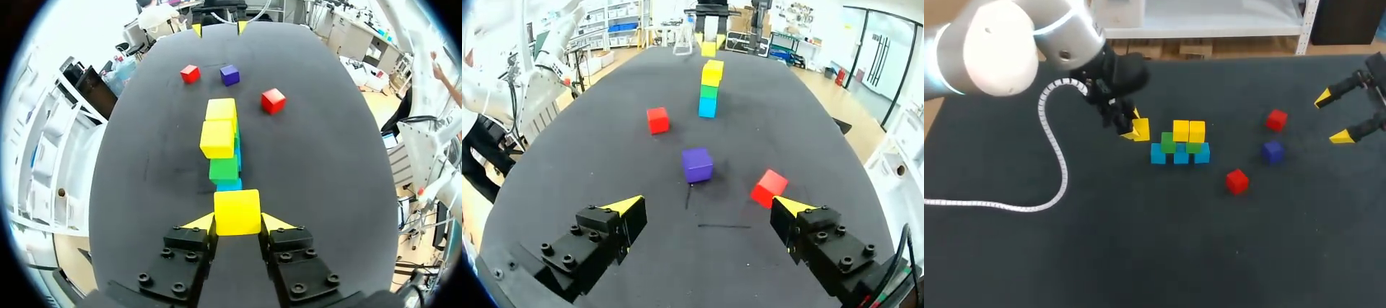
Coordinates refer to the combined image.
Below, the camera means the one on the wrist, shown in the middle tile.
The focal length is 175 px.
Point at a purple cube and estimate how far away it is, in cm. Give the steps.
Pixel: (698, 164)
Endpoints: (694, 149), (702, 182)
Size in pixels = sqrt((702 - 694)^2 + (182 - 149)^2) = 34 px
Physical size ≈ 4.2 cm
Depth = focal length * physical size / size in pixels = 175 * 4.2 / 34 = 21.6 cm
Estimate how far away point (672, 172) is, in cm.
21.8
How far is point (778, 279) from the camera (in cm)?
12.2
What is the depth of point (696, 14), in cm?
33.8
